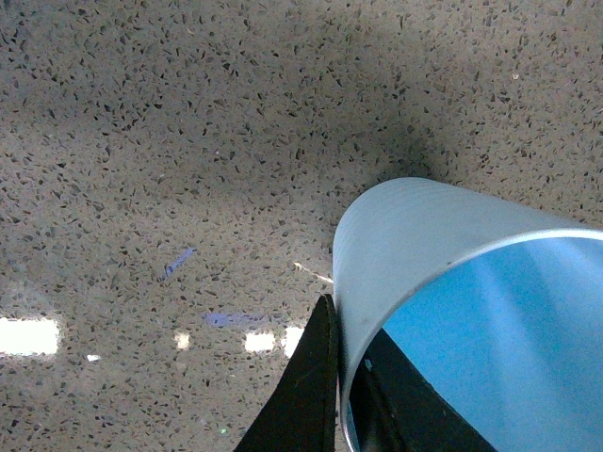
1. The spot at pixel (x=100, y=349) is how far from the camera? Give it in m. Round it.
0.15
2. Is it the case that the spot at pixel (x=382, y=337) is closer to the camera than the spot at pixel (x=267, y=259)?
Yes.
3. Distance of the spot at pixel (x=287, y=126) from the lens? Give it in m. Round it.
0.15
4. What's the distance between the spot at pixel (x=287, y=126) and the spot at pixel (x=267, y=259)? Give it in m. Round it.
0.05
